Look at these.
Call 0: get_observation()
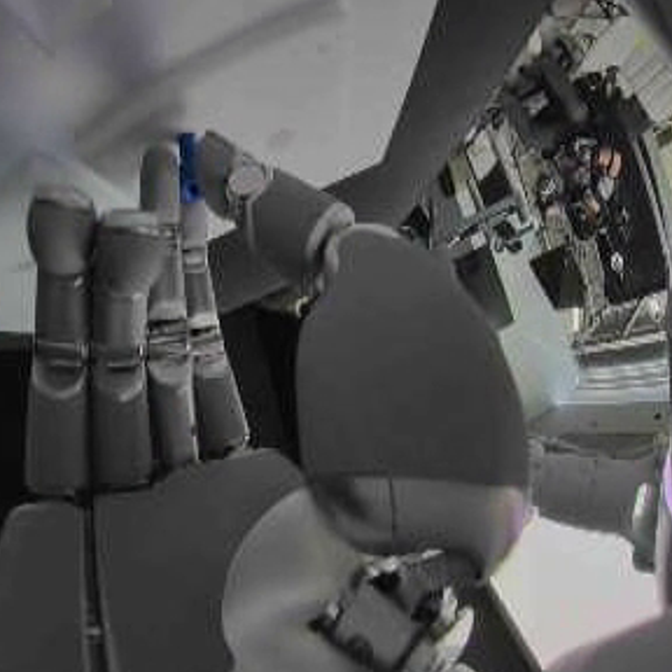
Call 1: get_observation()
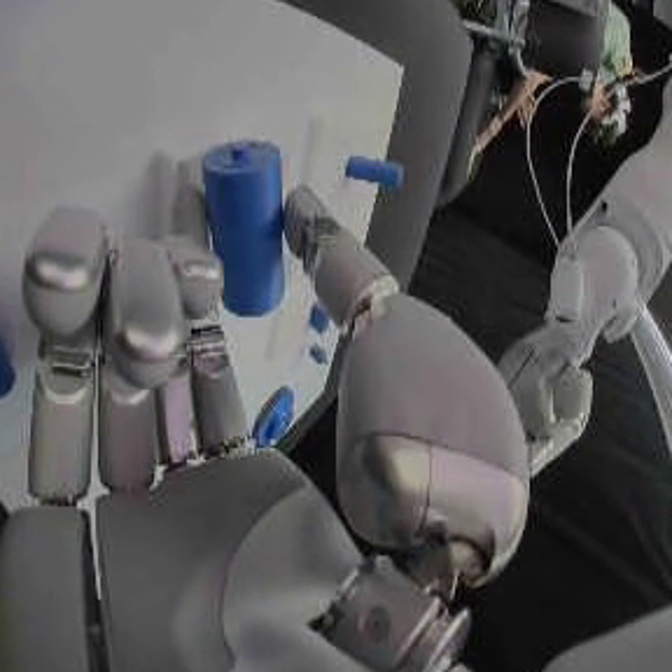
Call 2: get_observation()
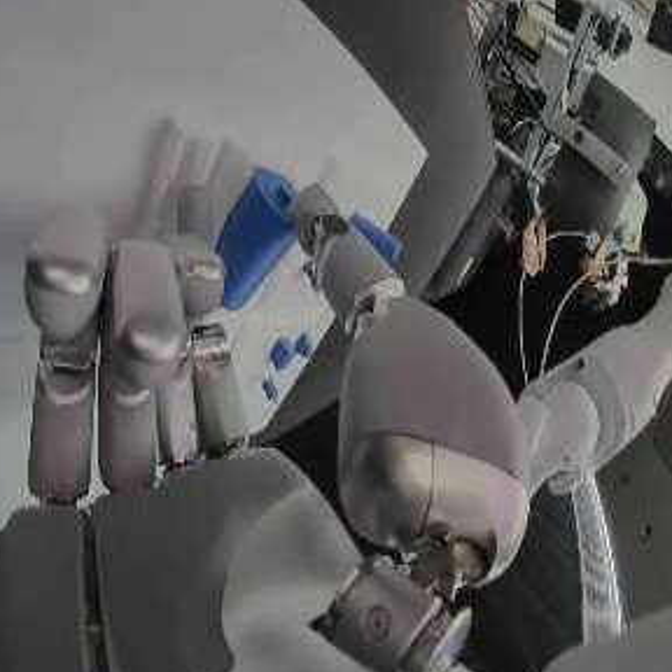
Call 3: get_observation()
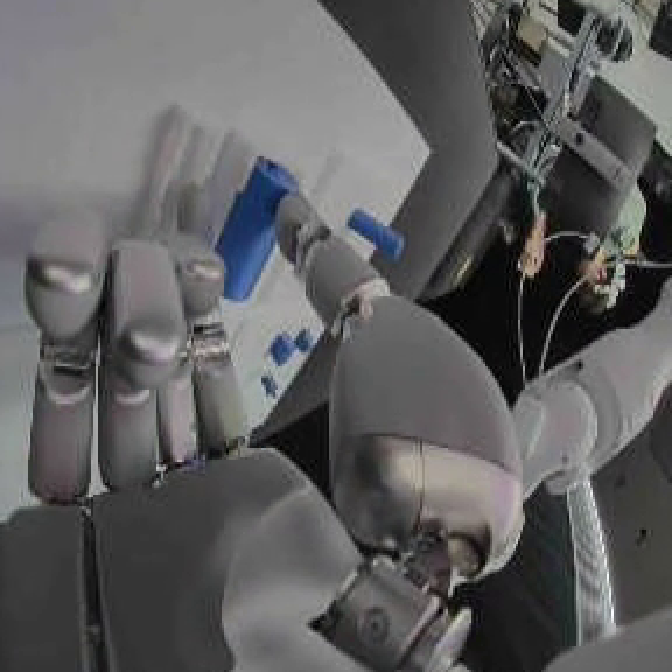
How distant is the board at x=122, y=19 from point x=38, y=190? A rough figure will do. ~6 centimeters
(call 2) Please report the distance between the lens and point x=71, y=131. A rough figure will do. 7 centimeters or so.
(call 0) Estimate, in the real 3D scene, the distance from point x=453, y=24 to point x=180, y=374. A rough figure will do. Just about 18 centimeters.
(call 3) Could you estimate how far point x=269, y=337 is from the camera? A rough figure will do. It's 28 centimeters away.
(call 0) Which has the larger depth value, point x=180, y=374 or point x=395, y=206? The farther one is point x=395, y=206.
